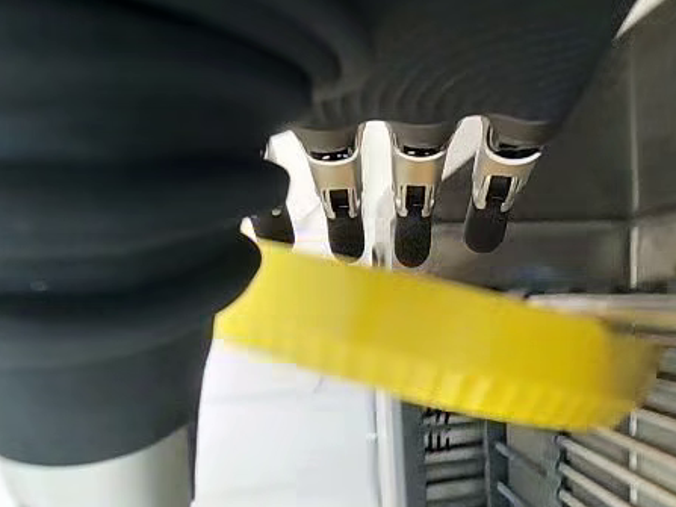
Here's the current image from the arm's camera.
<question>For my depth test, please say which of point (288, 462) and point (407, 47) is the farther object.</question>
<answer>point (288, 462)</answer>
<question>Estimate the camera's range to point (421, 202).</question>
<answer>16.0 cm</answer>
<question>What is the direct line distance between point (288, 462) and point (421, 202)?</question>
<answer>47.2 cm</answer>
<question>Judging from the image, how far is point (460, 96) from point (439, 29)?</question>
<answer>2.0 cm</answer>
